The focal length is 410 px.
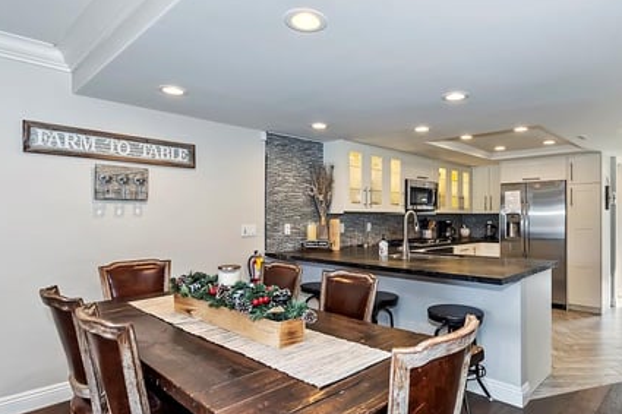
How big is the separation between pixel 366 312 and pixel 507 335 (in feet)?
3.90

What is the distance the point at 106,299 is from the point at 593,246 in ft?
18.1

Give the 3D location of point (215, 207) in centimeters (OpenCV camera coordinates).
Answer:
(-84, 0, 378)

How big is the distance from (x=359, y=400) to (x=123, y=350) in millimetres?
754

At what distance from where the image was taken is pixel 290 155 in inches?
172

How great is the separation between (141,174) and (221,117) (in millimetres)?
821

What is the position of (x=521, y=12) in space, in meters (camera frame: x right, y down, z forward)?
(0.89, -0.82, 1.64)

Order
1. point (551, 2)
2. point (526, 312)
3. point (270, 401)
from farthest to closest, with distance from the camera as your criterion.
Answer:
point (526, 312), point (551, 2), point (270, 401)

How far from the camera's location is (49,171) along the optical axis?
117 inches

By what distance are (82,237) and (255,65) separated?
1826mm

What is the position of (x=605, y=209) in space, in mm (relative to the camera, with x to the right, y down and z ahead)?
(3917, 39, 5014)

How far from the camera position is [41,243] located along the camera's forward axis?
294 cm

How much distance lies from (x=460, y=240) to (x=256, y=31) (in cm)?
500

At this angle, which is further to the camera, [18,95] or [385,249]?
[385,249]

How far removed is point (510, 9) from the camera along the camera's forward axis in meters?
1.62

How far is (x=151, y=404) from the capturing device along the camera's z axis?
1816 millimetres

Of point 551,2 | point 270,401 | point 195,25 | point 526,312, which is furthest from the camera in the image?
point 526,312

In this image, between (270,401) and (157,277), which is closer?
(270,401)

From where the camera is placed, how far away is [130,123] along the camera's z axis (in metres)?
3.36

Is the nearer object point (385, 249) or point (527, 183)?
point (385, 249)

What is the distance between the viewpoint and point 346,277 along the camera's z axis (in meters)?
2.43

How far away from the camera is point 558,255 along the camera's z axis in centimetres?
530

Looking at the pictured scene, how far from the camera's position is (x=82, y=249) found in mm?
3111
